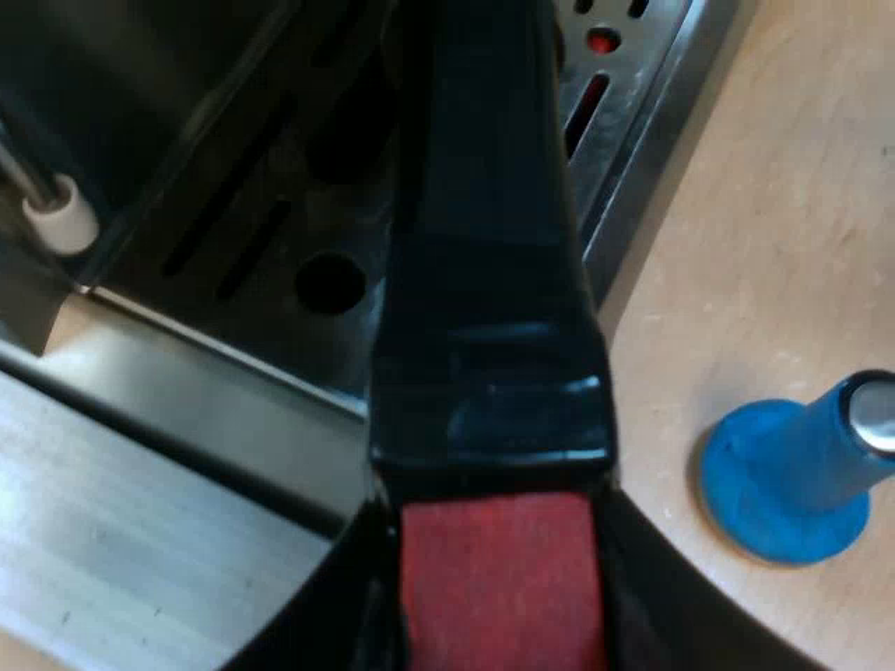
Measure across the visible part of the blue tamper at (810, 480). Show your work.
Physical size ≈ 4.7 cm
Opposite edges: (788, 401), (832, 555)
Size in pixels = √((832 − 788)² + (555 − 401)²) = 160 px
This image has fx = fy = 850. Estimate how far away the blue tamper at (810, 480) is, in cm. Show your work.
Depth = focal length × physical size / size in pixels = 850 × 4.7 / 160 = 25.0 cm
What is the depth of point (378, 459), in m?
0.088
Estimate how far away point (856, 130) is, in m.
0.326
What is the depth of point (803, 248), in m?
0.304
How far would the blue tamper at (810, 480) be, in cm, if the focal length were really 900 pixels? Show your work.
Depth = focal length × physical size / size in pixels = 900 × 4.7 / 160 = 26.4 cm
